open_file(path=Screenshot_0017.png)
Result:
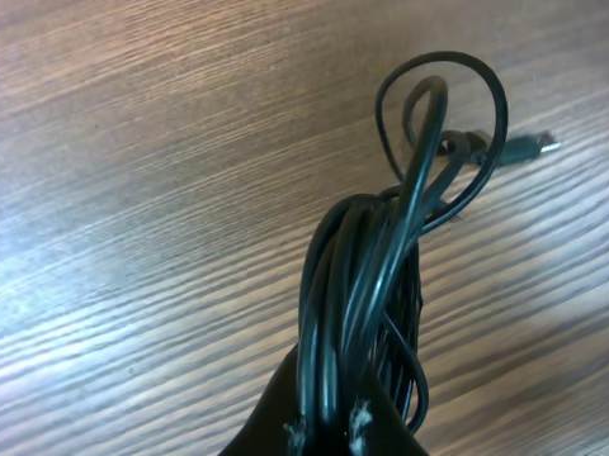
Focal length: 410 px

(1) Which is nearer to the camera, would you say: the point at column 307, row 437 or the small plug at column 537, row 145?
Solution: the point at column 307, row 437
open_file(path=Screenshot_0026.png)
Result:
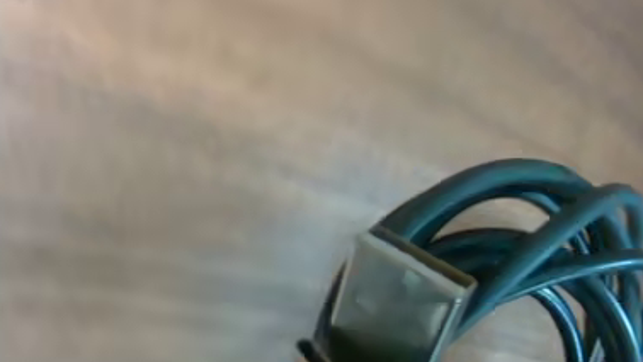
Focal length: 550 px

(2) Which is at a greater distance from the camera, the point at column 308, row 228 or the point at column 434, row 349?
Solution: the point at column 308, row 228
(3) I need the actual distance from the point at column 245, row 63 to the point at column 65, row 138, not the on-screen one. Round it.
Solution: roughly 3 inches
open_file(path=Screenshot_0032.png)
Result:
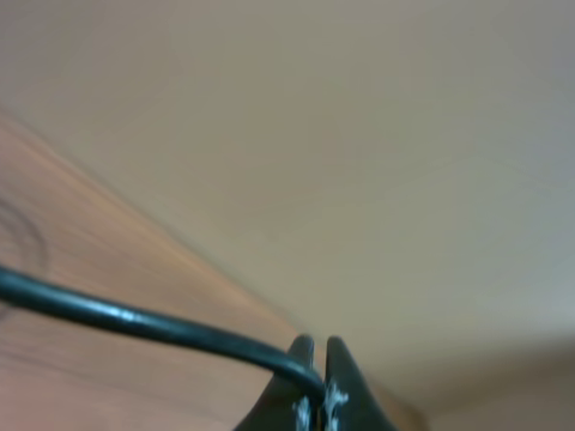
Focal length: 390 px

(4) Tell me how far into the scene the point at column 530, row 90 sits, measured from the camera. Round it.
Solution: roughly 19 inches
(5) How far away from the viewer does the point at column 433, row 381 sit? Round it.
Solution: roughly 41 inches
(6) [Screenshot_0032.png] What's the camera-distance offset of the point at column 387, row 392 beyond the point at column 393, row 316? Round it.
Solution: roughly 8 inches
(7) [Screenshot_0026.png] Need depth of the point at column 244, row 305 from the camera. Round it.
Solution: roughly 10 inches
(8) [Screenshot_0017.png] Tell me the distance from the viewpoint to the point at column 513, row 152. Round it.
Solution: roughly 9 inches
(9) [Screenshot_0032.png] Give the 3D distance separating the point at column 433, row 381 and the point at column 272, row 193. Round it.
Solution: roughly 32 inches
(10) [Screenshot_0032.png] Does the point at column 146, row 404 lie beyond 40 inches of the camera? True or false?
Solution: false
